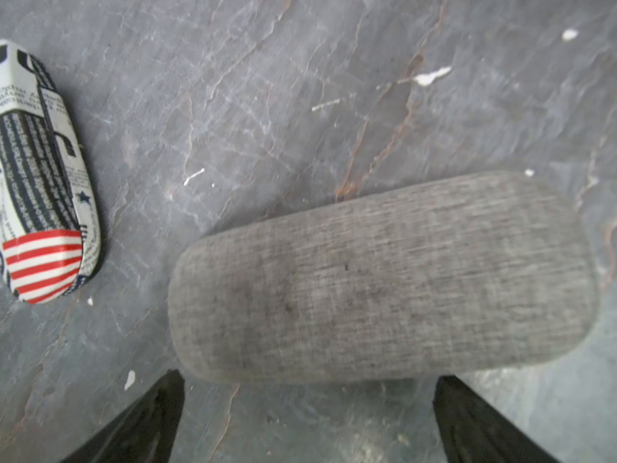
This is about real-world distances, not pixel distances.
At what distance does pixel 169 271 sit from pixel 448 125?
164 mm

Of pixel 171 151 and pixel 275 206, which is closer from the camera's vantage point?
pixel 275 206

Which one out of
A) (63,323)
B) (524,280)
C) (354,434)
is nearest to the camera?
(524,280)

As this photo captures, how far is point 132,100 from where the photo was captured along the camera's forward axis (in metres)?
0.174

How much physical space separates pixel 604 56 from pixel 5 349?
37.0 cm

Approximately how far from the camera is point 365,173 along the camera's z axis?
127 millimetres

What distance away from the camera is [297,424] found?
12.2 cm

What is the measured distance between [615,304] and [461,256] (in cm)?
6.9

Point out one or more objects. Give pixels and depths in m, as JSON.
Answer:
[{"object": "grey fabric eyeglass case", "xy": [380, 276], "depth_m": 0.089}]

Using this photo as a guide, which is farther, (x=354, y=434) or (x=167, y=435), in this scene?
(x=354, y=434)

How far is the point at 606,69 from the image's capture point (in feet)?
0.344

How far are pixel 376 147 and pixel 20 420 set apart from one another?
275mm

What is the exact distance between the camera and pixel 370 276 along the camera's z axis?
0.090 meters

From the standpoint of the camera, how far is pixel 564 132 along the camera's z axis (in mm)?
106

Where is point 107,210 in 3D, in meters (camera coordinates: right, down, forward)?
(-0.131, -0.013, 0.170)

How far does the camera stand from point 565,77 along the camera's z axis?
0.108 metres

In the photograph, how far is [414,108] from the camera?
12.4 centimetres

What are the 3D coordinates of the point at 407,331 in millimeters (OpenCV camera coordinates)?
(33, 31, 84)
